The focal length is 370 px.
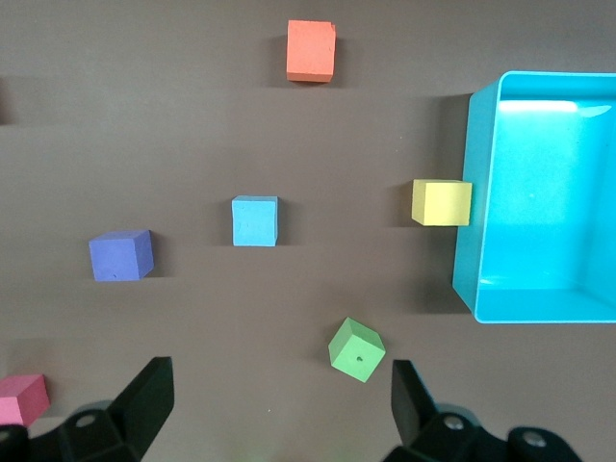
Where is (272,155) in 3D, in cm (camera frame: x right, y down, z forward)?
(-5.5, -11.3, 54.7)

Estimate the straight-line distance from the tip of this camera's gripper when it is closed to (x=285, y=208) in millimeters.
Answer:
412

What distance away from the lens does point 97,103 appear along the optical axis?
1.723ft

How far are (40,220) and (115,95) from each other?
0.222m

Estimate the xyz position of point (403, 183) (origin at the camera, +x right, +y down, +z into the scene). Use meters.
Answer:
(0.140, -0.074, 0.560)

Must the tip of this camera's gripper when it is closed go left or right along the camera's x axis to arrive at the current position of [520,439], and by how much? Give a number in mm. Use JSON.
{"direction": "right", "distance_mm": 65}

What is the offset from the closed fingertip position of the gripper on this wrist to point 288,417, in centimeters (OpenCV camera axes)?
(-2.7, 25.9, 47.5)

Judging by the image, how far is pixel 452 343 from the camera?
0.618 m

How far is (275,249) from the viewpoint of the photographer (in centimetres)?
57.7

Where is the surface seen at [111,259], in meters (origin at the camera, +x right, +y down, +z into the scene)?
(-0.276, 0.037, 0.512)

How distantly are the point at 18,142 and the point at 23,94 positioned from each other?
68 mm

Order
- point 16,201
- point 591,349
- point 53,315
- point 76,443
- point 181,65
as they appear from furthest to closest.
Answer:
point 591,349, point 53,315, point 16,201, point 181,65, point 76,443

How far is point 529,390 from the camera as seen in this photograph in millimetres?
640

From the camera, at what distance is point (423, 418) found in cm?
11.2

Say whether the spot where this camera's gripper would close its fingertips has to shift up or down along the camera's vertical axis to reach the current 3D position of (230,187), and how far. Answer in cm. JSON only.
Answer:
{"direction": "up", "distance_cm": 12.7}

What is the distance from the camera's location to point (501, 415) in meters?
0.649

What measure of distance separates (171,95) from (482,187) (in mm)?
444

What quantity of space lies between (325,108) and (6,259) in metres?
0.540

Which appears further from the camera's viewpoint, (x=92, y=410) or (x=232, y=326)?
(x=232, y=326)

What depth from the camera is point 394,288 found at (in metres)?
0.595

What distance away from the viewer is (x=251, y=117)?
535mm

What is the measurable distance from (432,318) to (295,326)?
0.225 metres

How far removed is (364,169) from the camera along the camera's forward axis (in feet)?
1.819

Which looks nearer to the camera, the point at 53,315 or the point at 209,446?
the point at 53,315

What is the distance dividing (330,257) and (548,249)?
0.347 metres

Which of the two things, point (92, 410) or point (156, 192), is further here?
point (156, 192)

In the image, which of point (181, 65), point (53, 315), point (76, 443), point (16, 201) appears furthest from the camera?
point (53, 315)
